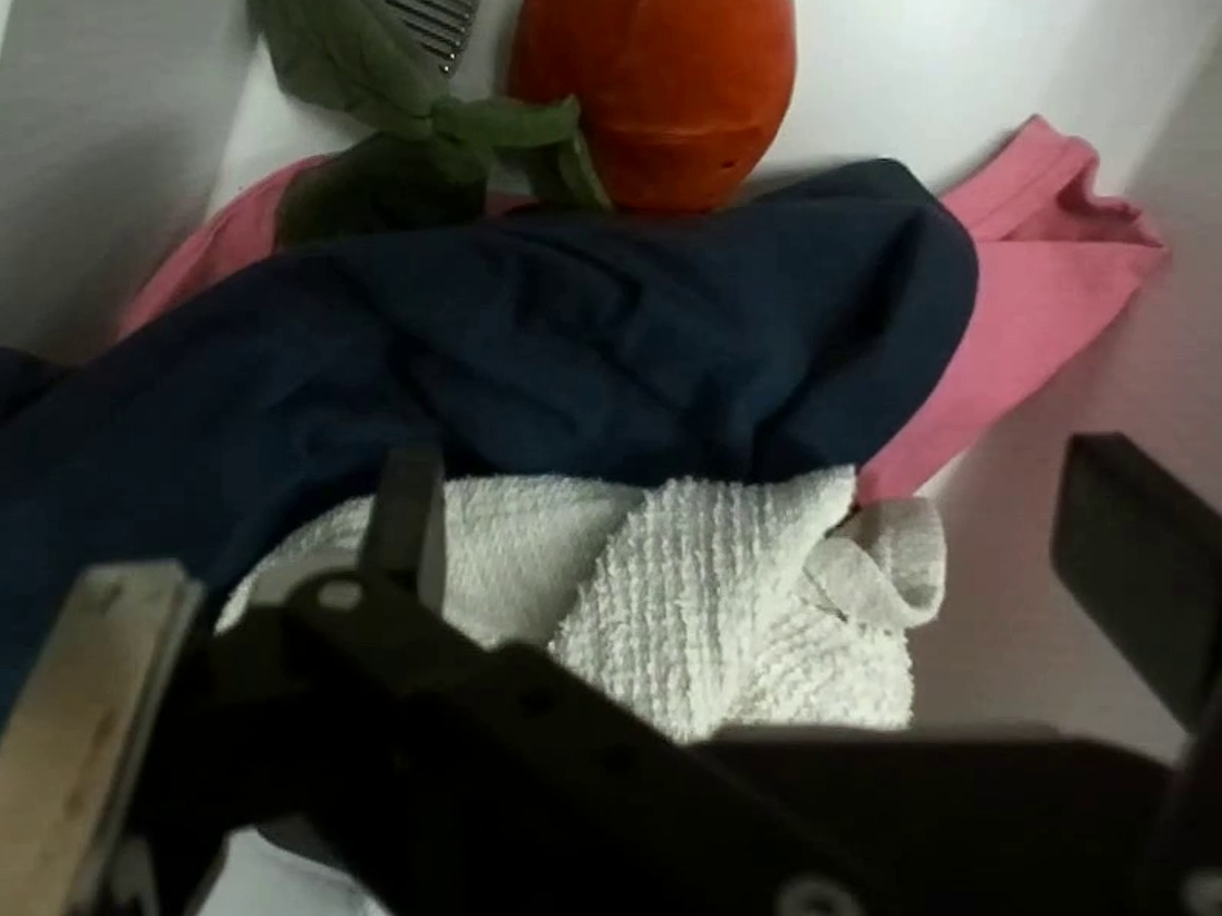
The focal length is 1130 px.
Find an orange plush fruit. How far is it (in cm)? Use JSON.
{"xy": [654, 37], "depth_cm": 27.4}
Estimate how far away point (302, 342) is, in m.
0.273
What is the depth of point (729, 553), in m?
0.268
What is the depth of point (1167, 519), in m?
0.132
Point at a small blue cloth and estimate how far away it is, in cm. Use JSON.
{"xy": [626, 349], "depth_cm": 28.8}
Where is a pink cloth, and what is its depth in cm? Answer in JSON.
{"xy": [1066, 241], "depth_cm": 33.5}
